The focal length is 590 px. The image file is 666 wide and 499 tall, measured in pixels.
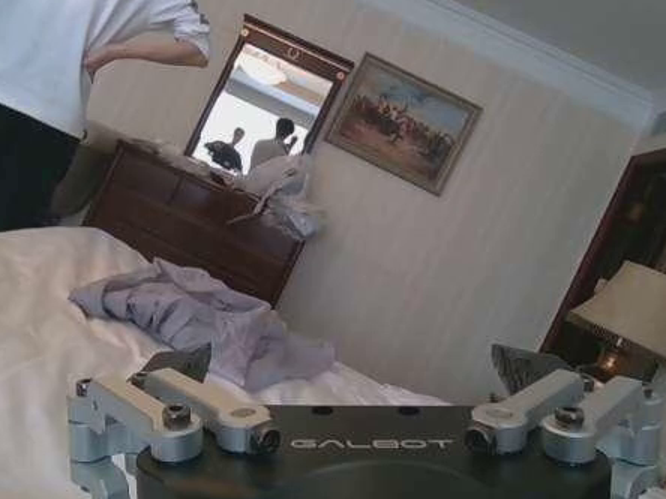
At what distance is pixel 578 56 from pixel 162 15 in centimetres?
275.9

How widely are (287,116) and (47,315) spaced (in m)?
2.76

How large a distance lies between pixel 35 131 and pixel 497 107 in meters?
2.80

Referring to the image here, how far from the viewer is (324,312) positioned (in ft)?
11.98

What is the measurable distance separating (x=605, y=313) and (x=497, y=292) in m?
1.35

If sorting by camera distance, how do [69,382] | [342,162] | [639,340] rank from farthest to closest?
[342,162] → [639,340] → [69,382]

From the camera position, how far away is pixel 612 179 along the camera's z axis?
3581mm

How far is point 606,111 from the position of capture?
3.57 metres

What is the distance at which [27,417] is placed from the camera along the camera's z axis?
67.1 cm

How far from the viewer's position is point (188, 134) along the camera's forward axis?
3597 millimetres

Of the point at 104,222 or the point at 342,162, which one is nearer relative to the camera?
the point at 104,222

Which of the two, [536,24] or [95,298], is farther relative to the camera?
[536,24]

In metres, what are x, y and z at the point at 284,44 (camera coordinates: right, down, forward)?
(-0.299, -1.258, 3.528)

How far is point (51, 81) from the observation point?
4.833 ft

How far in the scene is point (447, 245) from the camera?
362.2 centimetres

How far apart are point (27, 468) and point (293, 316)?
10.112ft

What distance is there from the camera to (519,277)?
3617 millimetres

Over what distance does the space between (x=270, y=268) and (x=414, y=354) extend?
1107 mm

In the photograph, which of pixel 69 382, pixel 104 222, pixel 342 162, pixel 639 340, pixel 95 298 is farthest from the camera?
pixel 342 162

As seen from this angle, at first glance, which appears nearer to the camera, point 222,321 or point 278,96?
point 222,321

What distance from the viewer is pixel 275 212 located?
123.28 inches

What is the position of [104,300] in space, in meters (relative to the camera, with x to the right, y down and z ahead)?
(-0.427, 0.095, 1.093)

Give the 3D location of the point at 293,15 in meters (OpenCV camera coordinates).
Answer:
(-0.248, -1.455, 3.575)
